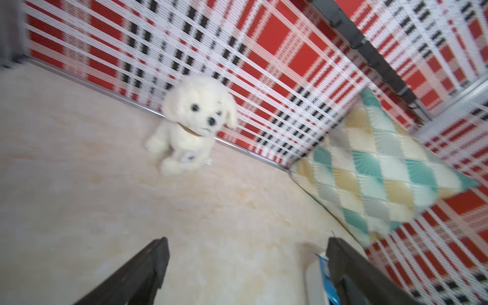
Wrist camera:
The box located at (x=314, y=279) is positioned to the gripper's right.
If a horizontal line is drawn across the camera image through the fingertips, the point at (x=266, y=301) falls below it.
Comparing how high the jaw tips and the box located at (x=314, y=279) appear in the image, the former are higher.
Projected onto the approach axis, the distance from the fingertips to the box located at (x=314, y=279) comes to 0.16 m.
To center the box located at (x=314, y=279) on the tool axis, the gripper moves 0.16 m to the right and 0.34 m down.
